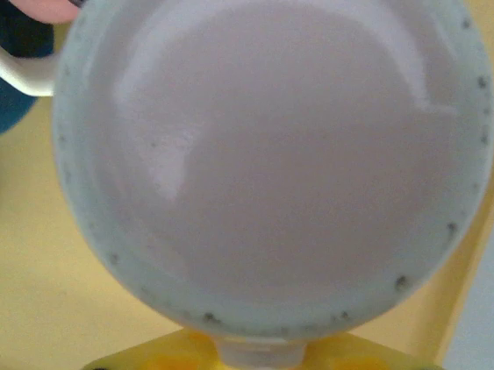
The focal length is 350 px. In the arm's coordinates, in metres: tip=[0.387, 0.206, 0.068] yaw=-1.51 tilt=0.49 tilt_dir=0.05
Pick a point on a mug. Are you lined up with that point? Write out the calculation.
Mug: pixel (274, 162)
Going straight down, the gripper lands at: (262, 333)
Offset right in the picture ≈ 0.001 m
Offset up in the picture ≈ 0.041 m
Picture right, in the arm's axes = (cos(yaw), sin(yaw)) = (cos(-1.51), sin(-1.51)) = (0.061, -0.998)
Picture up, in the arm's axes = (-sin(yaw), cos(yaw)) = (0.998, 0.061)
Move = offset right × picture right + offset up × picture up = 0.001 × (0.061, -0.998) + 0.041 × (0.998, 0.061) = (0.041, 0.002) m
Target = tip + move = (0.387, 0.206) + (0.041, 0.002) = (0.428, 0.208) m
Distance to move = √(0.041² + 0.002²) = 0.041 m
Lined up (within 0.02 m)? 0.041 ≥ 0.02, so no
